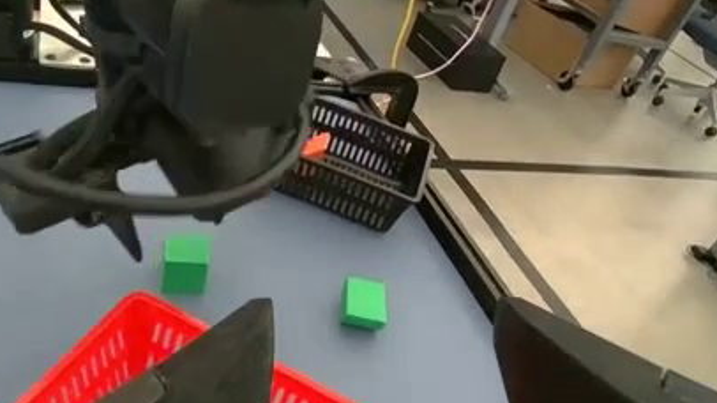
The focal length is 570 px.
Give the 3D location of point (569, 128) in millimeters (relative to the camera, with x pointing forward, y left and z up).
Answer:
(3018, -1083, 376)

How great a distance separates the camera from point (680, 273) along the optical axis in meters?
2.22

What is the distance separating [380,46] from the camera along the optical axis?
3047 millimetres

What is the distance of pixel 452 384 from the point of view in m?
0.39

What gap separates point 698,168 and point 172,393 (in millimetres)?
3548

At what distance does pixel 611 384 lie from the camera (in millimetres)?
70

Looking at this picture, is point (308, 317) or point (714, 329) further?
point (714, 329)

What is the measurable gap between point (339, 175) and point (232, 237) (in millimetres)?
100

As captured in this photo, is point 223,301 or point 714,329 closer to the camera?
point 223,301

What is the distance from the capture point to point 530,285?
1.86m

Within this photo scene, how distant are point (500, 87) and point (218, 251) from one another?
9.558 feet

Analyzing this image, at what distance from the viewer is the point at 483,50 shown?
2964 mm

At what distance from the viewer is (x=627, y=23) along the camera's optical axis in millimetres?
3331

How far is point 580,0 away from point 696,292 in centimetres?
195.9

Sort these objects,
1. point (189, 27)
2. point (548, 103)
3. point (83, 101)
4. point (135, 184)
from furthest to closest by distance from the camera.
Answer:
point (548, 103)
point (83, 101)
point (135, 184)
point (189, 27)

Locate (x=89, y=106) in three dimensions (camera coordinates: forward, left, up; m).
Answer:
(0.512, 0.247, 0.086)

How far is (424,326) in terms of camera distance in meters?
0.43
